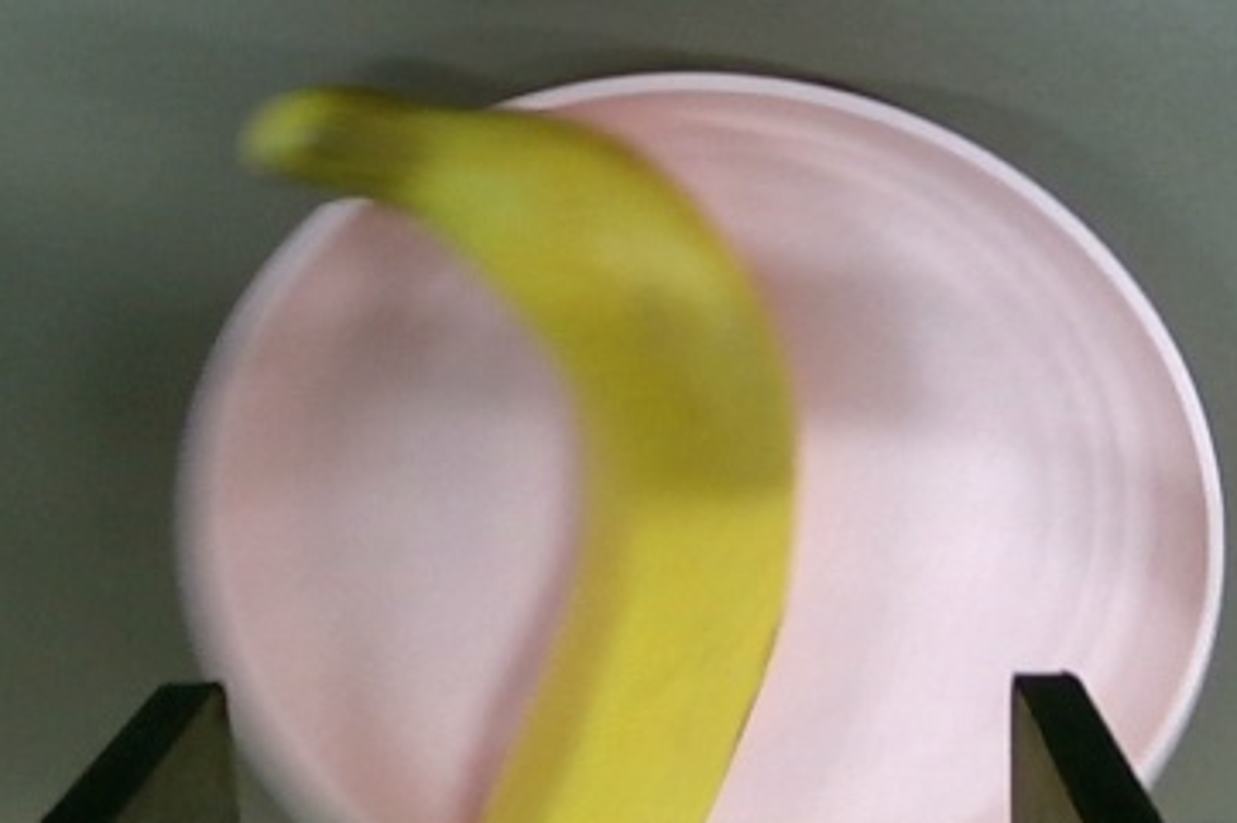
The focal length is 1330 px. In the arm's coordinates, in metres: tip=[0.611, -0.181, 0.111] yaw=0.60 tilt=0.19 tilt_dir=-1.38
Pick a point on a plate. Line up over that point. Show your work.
Plate: pixel (1012, 492)
Going straight down, the gripper lands at: (680, 423)
Gap right in the picture ≈ 0.064 m
Gap up in the picture ≈ -0.025 m
Picture right, in the arm's axes = (cos(yaw), sin(yaw)) = (cos(0.60), sin(0.60)) = (0.825, 0.565)
Picture up, in the arm's axes = (-sin(yaw), cos(yaw)) = (-0.565, 0.825)
Move = gap right * picture right + gap up * picture up = 0.064 * (0.825, 0.565) + (-0.025) * (-0.565, 0.825) = (0.067, 0.016) m
Target = tip + move = (0.611, -0.181) + (0.067, 0.016) = (0.678, -0.165) m
Distance to move = sqrt(0.067^2 + 0.016^2) = 0.069 m
Lined up already (within 0.02 m)? 0.069 >= 0.02, so no
